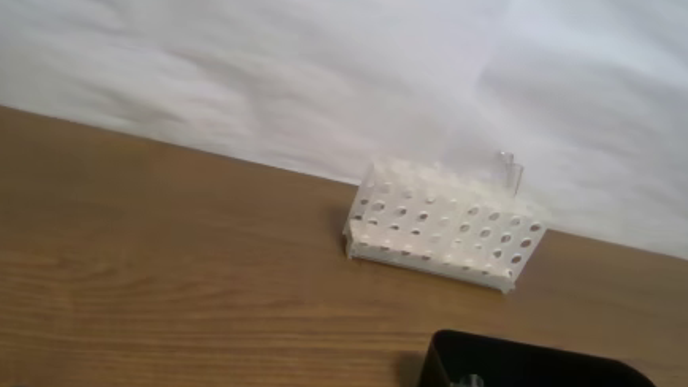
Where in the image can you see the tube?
(512, 178)

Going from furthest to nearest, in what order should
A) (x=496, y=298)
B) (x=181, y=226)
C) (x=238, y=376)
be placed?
(x=496, y=298) → (x=181, y=226) → (x=238, y=376)

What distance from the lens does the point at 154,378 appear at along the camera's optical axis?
302 mm

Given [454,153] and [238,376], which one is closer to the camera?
[238,376]

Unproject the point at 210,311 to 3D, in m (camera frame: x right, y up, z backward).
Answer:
(-0.101, -0.089, -0.373)

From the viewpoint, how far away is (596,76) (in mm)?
668

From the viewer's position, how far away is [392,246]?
0.520 metres

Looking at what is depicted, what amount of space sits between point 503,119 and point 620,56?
0.149 metres

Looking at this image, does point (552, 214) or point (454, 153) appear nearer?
point (454, 153)

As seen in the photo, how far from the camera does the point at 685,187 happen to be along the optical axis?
773 mm

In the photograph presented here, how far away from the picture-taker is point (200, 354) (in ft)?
1.089

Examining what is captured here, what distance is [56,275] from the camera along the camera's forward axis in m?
0.352

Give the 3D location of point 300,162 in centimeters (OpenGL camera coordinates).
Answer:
(-5.6, 3.8, -65.5)

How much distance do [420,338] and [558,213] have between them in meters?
0.411

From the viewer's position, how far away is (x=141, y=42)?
1.824ft

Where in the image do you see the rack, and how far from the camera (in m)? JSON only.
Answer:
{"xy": [444, 222], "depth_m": 0.515}

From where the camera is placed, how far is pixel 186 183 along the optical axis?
1.768 ft

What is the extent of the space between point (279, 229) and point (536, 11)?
38.1 cm

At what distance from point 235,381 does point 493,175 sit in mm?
491
